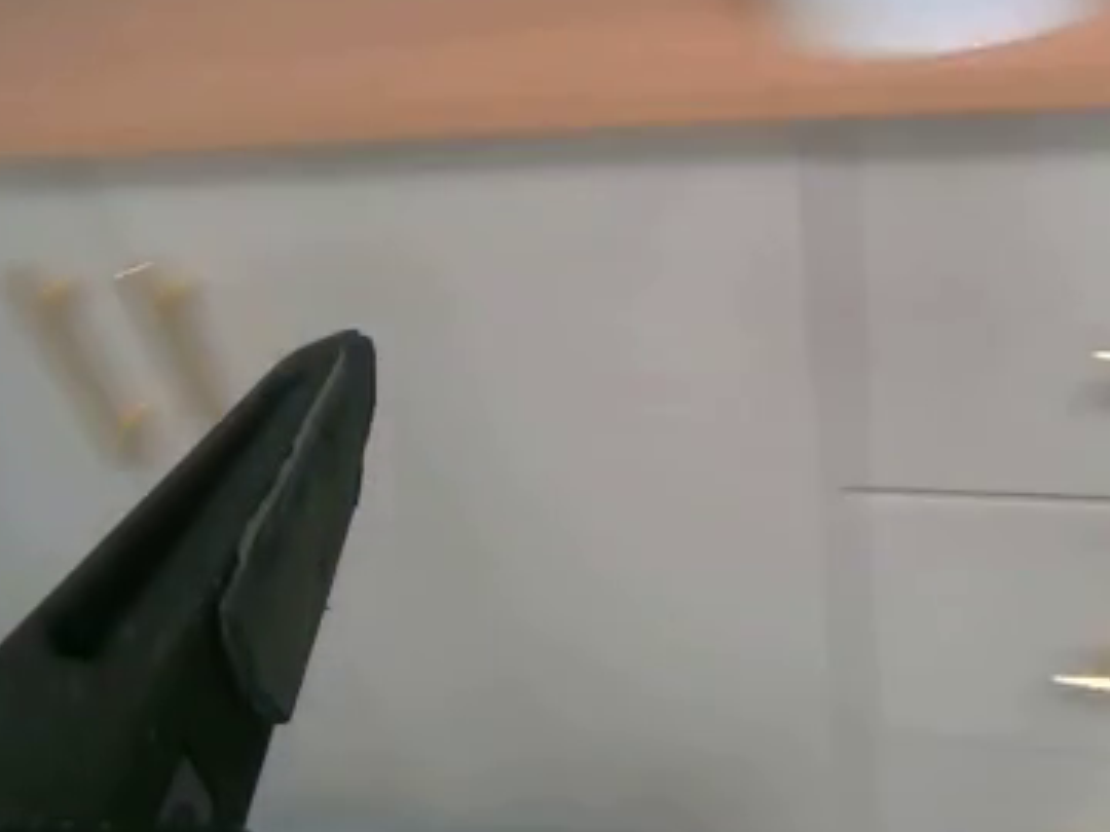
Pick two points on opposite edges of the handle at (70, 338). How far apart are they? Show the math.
Physical size ≈ 14.4 cm
Endpoints: (29, 270), (144, 460)
Size in the image = sqrt((144 - 29)^2 + (460 - 270)^2) = 222 px
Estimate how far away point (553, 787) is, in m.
0.84
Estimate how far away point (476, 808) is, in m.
0.89
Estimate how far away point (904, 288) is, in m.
0.47
